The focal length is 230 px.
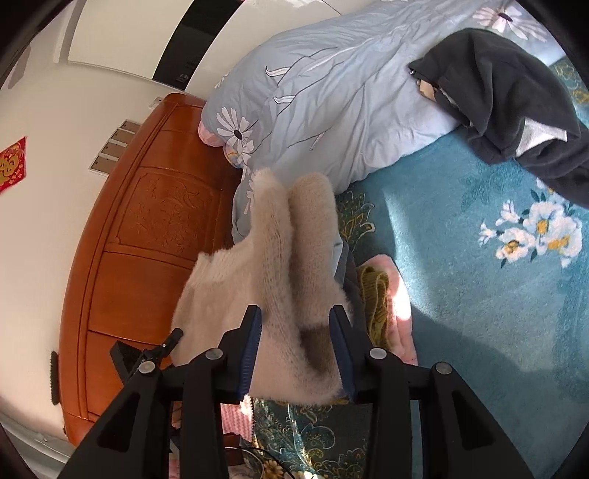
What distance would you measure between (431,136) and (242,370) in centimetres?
45.2

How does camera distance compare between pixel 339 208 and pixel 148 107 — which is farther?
pixel 148 107

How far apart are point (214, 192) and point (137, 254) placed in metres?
0.399

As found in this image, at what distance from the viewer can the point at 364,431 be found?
292 mm

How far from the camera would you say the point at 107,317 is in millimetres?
475

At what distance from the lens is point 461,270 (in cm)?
26.1

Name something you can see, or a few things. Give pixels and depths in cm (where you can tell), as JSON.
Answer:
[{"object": "teal flowered blanket", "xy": [460, 258], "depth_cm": 26.6}, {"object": "dark grey garment", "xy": [515, 107]}, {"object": "pink cloth", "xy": [399, 306], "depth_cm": 29.6}, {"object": "grey-blue quilt", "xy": [331, 107], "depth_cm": 48.1}]

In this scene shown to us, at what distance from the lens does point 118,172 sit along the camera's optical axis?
637mm

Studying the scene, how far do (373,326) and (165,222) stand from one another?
0.717 meters

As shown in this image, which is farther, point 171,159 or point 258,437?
point 171,159

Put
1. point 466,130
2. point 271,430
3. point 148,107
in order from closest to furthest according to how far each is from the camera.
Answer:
point 466,130 → point 271,430 → point 148,107

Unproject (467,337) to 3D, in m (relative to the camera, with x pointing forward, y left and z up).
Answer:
(0.226, -0.238, -0.117)

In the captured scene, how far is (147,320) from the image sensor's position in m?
0.549

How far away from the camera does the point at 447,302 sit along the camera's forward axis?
0.874 ft

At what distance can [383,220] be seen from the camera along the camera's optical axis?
39.3 cm

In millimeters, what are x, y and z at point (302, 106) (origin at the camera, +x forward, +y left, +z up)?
(542, -24, 410)

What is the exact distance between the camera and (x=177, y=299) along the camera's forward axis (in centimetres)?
62.7

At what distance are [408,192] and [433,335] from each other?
0.812ft
